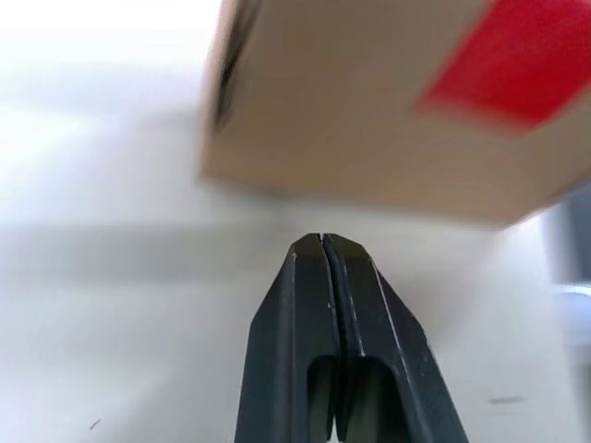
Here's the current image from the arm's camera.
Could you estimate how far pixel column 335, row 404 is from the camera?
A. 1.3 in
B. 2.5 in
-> B. 2.5 in
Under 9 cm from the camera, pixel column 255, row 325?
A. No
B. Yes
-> B. Yes
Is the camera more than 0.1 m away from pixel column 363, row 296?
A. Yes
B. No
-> B. No
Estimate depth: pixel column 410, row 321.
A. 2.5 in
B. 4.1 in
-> A. 2.5 in
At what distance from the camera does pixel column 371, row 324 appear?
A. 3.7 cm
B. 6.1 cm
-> B. 6.1 cm
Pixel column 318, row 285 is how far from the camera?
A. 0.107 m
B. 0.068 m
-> B. 0.068 m
